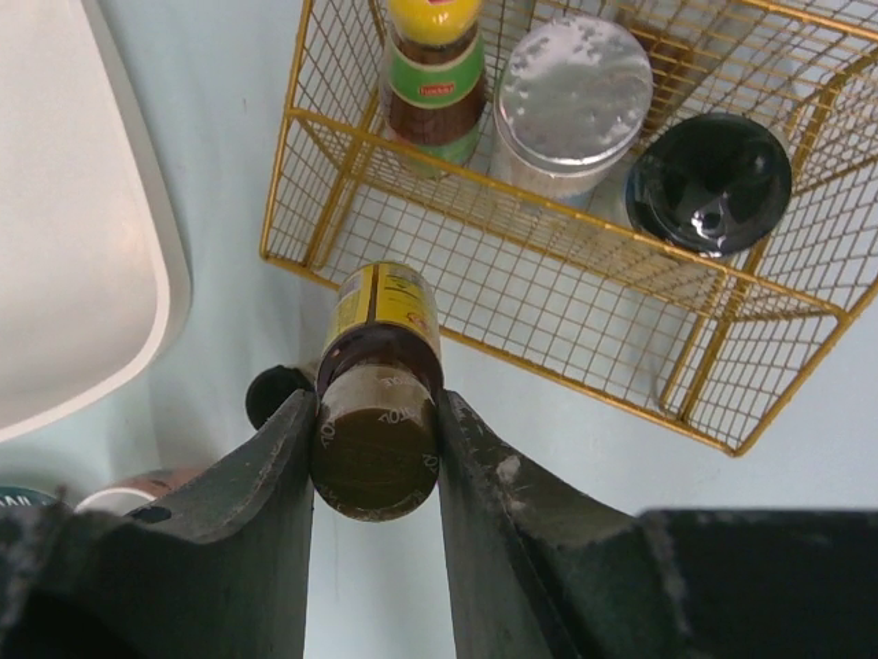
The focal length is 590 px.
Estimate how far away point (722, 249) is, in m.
0.247
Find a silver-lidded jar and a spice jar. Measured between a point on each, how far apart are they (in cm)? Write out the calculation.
Silver-lidded jar: pixel (574, 89), depth ≈ 21.9 cm
Spice jar: pixel (380, 374), depth ≈ 13.7 cm
Offset across the image ≈ 12.4 cm
Depth offset = 21.9 − 13.7 = 8.2 cm
Straight-line distance = √(offset across the image² + depth offset²) = √(12.4² + 8.2²) = 14.9 cm
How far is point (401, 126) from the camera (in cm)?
27.9
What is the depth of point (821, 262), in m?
0.367
